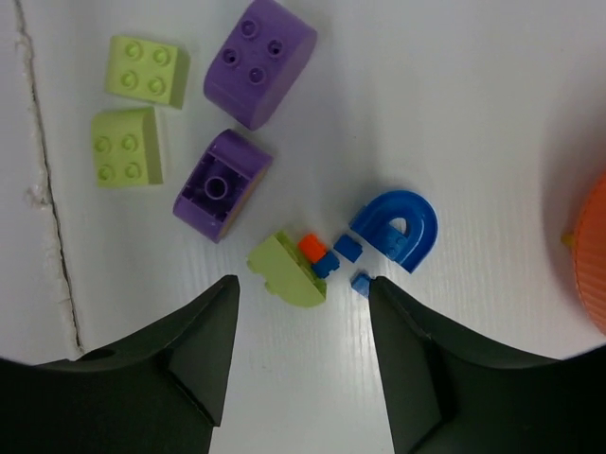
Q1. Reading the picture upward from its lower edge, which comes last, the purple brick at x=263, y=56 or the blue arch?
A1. the purple brick

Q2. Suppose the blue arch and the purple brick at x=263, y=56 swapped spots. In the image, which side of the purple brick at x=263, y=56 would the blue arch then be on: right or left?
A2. left

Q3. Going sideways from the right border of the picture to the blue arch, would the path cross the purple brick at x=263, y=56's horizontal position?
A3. no

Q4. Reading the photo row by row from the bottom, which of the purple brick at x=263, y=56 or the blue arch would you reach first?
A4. the blue arch

